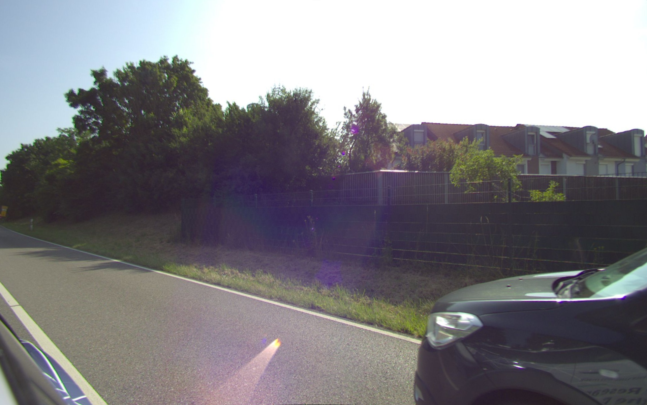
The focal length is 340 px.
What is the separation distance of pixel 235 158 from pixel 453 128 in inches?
922

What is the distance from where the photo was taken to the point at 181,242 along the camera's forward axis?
1383 centimetres

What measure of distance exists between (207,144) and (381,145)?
1106 cm

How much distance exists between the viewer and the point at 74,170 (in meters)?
32.1

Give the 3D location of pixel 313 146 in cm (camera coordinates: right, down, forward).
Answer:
(-28, -303, 1917)

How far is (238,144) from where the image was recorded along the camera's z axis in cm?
1911

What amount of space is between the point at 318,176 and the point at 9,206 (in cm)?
7344

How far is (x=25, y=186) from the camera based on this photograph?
2039 inches

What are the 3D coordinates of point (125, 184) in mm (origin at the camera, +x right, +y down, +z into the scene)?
(-13464, -1166, 23460)

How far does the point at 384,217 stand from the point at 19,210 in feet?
261

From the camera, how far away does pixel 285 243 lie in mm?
10075

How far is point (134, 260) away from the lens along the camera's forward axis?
10814mm

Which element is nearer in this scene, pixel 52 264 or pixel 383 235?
pixel 383 235

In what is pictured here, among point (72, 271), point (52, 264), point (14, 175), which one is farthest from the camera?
point (14, 175)

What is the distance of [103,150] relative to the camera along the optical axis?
27.6 m

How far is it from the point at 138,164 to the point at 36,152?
45729 mm

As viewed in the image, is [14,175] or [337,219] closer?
[337,219]

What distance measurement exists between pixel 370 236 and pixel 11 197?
7932 centimetres

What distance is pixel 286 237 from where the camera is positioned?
389 inches

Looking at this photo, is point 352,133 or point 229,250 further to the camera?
point 352,133

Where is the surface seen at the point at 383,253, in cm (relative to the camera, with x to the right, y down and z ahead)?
(150, 117, 775)

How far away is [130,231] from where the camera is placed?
20.9 meters

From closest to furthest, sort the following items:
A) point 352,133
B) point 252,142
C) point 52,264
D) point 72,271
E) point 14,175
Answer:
point 72,271 < point 52,264 < point 252,142 < point 352,133 < point 14,175
